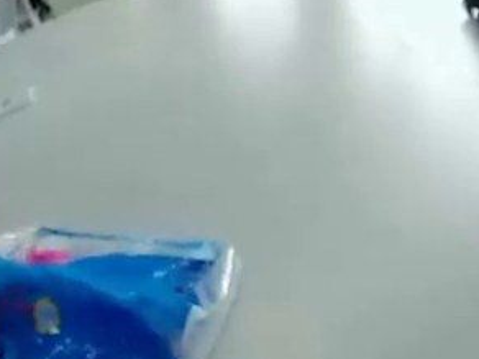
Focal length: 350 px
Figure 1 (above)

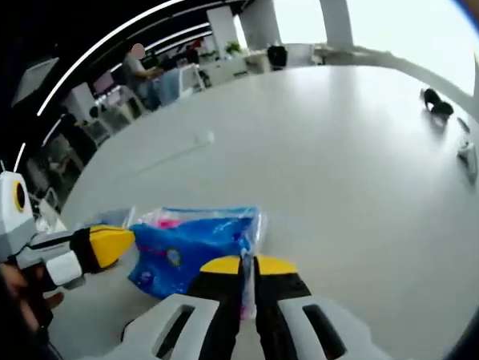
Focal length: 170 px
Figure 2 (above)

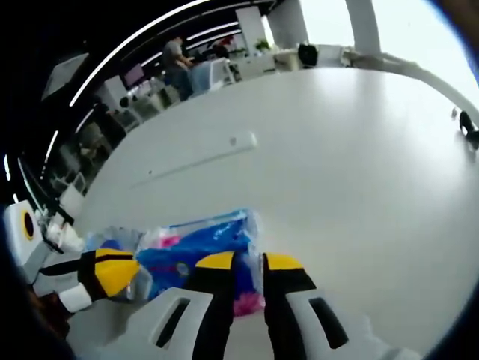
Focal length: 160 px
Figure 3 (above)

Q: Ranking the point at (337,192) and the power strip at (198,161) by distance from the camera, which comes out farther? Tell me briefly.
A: The power strip at (198,161) is the farther one.
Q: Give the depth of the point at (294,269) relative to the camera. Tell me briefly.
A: About 7.7 cm from the camera.
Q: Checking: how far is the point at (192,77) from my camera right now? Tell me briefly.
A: I'd say 152.8 cm.
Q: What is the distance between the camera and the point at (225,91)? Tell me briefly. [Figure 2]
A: I'd estimate 65.9 cm.
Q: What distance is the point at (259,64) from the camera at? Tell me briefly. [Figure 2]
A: It's about 329.4 cm away.
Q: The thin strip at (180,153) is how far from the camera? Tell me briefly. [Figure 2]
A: It's 37.1 cm away.
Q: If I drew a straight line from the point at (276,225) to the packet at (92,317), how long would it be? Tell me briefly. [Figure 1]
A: Around 10.9 cm.
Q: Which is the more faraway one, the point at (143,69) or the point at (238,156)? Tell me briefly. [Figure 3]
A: I'd go with the point at (143,69).
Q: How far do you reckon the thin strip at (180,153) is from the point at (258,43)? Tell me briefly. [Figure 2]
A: It comes to 553.3 cm.
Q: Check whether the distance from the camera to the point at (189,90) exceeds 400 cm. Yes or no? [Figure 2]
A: No
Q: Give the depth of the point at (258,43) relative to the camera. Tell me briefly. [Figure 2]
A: Close to 394.8 cm.
